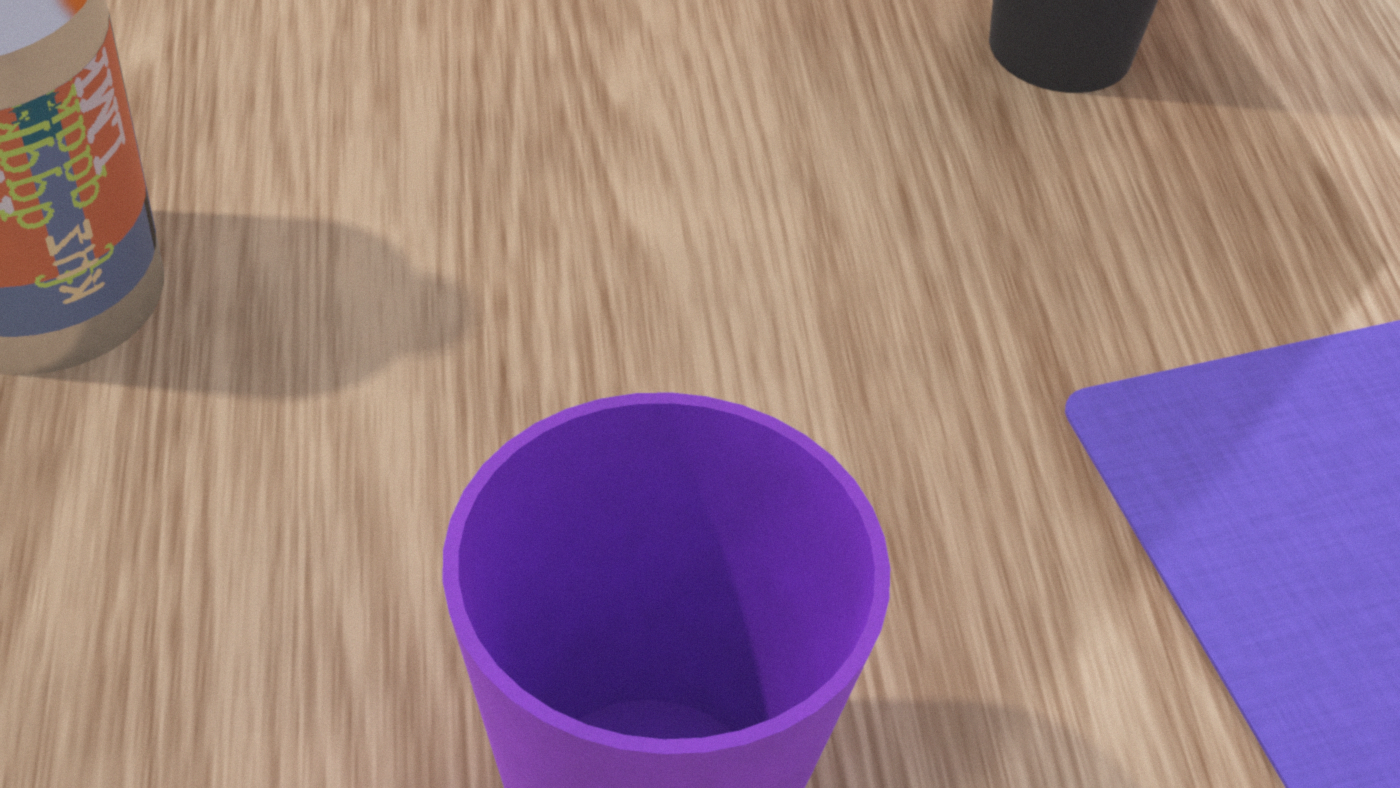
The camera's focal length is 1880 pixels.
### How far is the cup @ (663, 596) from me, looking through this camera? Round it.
It's 43 cm away.

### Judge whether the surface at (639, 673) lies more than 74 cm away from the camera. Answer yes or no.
no

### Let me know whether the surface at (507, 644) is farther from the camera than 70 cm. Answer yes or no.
no

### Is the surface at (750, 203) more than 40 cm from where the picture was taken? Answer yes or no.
yes

